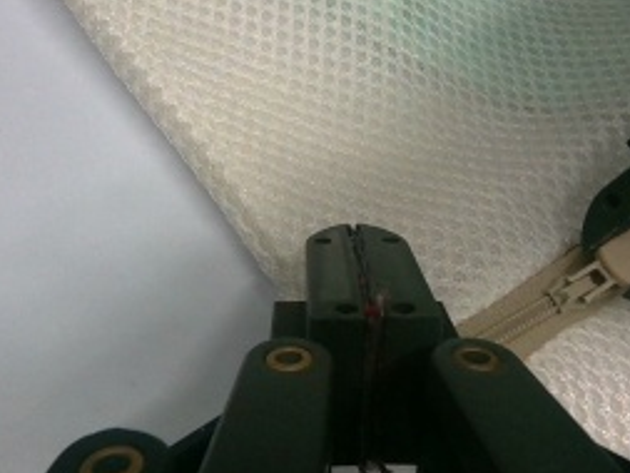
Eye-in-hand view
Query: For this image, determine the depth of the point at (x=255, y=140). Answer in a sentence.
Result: From the viewpoint of this photo, the point at (x=255, y=140) is 13.2 centimeters away.
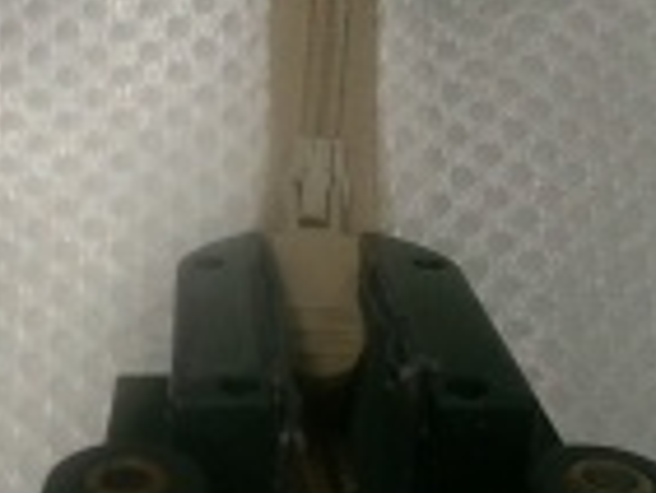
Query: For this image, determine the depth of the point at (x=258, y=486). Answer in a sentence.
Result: From the viewpoint of this photo, the point at (x=258, y=486) is 7.1 centimeters away.
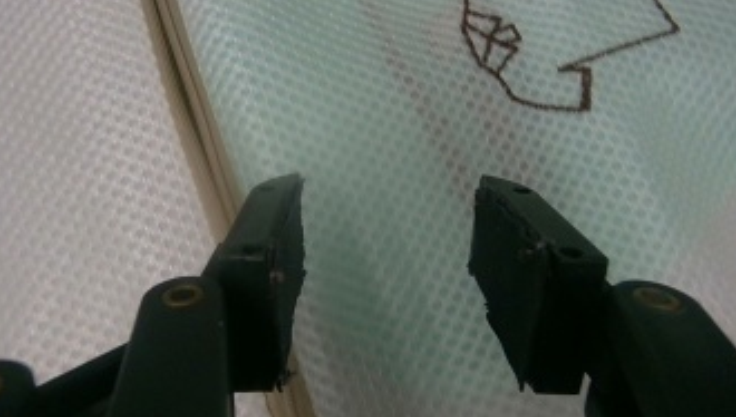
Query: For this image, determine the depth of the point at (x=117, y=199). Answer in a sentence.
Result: From the viewpoint of this photo, the point at (x=117, y=199) is 14.3 centimeters away.
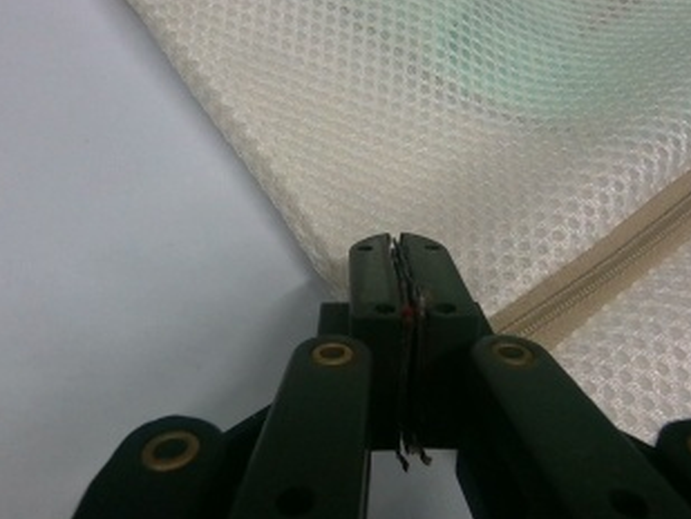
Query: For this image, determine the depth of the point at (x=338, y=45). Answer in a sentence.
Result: From the viewpoint of this photo, the point at (x=338, y=45) is 14.8 centimeters away.
